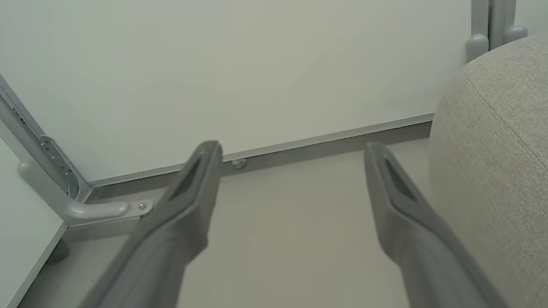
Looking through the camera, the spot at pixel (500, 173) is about 0.317 m away.
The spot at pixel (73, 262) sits 0.850 m from the camera.
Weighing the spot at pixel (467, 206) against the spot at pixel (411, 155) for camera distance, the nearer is the spot at pixel (467, 206).
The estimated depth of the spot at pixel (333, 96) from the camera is 0.749 m.
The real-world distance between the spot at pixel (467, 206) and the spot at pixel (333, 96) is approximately 0.422 m.
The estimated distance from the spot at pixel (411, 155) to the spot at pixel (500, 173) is 0.487 m.
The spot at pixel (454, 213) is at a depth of 0.420 m.
